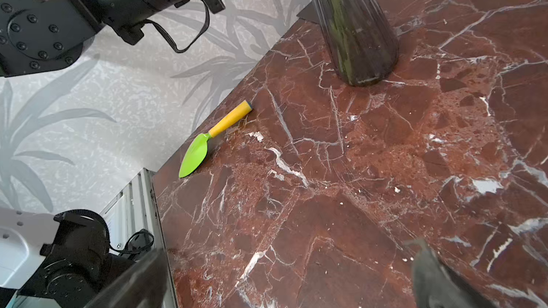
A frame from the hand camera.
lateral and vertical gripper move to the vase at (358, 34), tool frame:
right by 9 cm; up by 3 cm
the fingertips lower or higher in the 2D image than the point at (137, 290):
higher
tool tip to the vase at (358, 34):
31 cm
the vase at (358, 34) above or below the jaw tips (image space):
above
